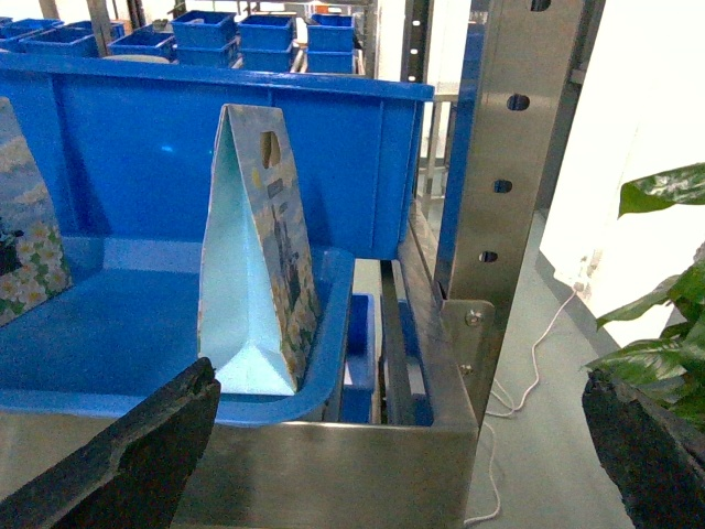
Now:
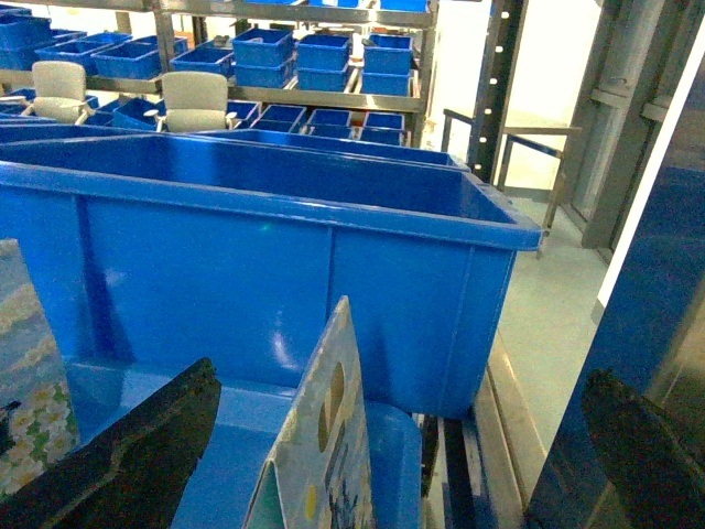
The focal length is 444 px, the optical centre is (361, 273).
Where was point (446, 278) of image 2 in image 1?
[365, 132]
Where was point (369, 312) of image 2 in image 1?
[307, 168]
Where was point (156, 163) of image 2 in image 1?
hidden
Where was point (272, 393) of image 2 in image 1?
hidden
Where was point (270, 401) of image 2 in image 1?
hidden
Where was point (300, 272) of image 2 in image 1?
hidden
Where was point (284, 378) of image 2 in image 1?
hidden
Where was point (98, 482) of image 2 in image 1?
on the gripper
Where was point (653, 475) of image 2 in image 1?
on the gripper
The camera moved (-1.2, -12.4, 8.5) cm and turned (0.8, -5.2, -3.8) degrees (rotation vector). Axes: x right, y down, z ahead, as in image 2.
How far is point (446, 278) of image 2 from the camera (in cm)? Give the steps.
Same point in image 1: (365, 132)
Lens distortion: small
With the camera's turn undone = (365, 132) rotated by (-0.8, 5.2, 3.8) degrees = (414, 140)
Parallax in y = 140 - 278 = -138 px
Pixels from centre = 140 - 273 = -133 px
Depth = (focal length * move down - pixels from centre * move ahead) / parallax = (444 * (-12.4) - (-133) * 8.5) / (-138) = (-5505.6 - (-1130.5)) / (-138) = -4375.1 / (-138) = 31.7 cm
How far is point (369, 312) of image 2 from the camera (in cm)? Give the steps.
Same point in image 1: (307, 168)
Lens distortion: small
With the camera's turn undone = (307, 168) rotated by (-0.8, 5.2, 3.8) degrees = (354, 173)
Parallax in y = 173 - 312 = -139 px
Pixels from centre = 173 - 273 = -100 px
Depth = (focal length * move down - pixels from centre * move ahead) / parallax = (444 * (-12.4) - (-100) * 8.5) / (-139) = (-5505.6 - (-850)) / (-139) = -4655.6 / (-139) = 33.5 cm
